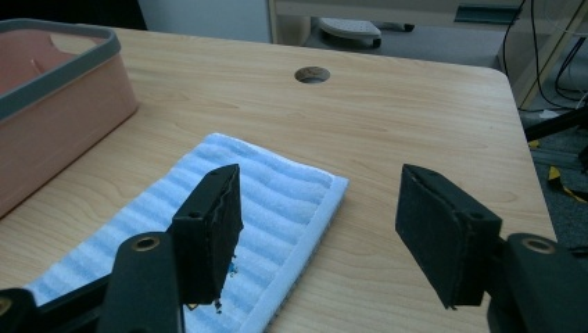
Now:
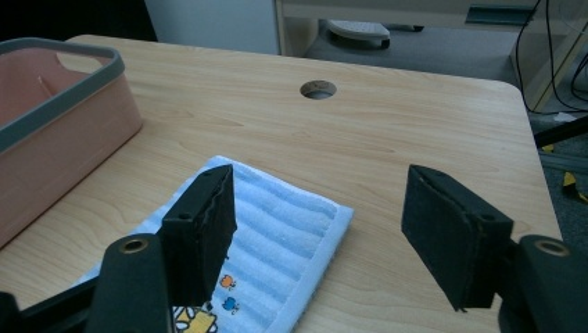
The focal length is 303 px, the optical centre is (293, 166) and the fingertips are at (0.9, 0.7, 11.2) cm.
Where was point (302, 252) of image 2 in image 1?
[299, 219]
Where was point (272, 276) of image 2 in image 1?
[269, 242]
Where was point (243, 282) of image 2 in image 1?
[241, 247]
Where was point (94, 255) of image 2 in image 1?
[91, 227]
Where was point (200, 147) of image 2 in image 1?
[196, 127]
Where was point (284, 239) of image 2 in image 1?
[281, 208]
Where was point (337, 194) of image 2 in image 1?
[332, 168]
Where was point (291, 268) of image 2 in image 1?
[289, 234]
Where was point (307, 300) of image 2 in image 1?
[304, 263]
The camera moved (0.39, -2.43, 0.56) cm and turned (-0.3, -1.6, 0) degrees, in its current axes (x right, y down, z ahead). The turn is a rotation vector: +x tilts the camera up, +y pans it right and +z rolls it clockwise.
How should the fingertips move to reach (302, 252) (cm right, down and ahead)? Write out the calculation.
Match in image 1: (299, 219)
Lens distortion: small
Without the rotation = (299, 219) rotated by (0.3, 1.6, 0) degrees = (307, 217)
Shift in y = 217 - 252 = -35 px
Pixels from centre = 217 - 166 = 51 px
Depth = (focal length * move down - pixels from centre * move ahead) / shift = (303 * (-2.43) - 51 * 0.56) / (-35) = (-736.29 - 28.56) / (-35) = -764.85 / (-35) = 21.9 cm
Right of the camera = (x - centre x) * depth / focal length = (302 - 293) * 21.9 / 303 = 0.7 cm
Down from the camera = (y - centre y) * depth / focal length = (252 - 166) * 21.9 / 303 = 6.2 cm
Offset = (right, down, depth) - fingertips = (0.7, 6.2, 21.9) - (0.9, 0.7, 11.2) = (-0.2, 5.5, 10.7) cm
Is that point where the fingertips would close? no
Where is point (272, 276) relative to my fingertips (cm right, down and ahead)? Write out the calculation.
Match in image 1: (269, 242)
Lens distortion: small
Without the rotation = (269, 242) rotated by (0.3, 1.6, 0) degrees = (278, 240)
Shift in y = 240 - 276 = -36 px
Pixels from centre = 240 - 166 = 74 px
Depth = (focal length * move down - pixels from centre * move ahead) / shift = (303 * (-2.43) - 74 * 0.56) / (-36) = (-736.29 - 41.44) / (-36) = -777.73 / (-36) = 21.6 cm
Right of the camera = (x - centre x) * depth / focal length = (272 - 293) * 21.6 / 303 = -1.5 cm
Down from the camera = (y - centre y) * depth / focal length = (276 - 166) * 21.6 / 303 = 7.8 cm
Offset = (right, down, depth) - fingertips = (-1.5, 7.8, 21.6) - (0.9, 0.7, 11.2) = (-2.4, 7.1, 10.4) cm
Is that point where the fingertips would close? no
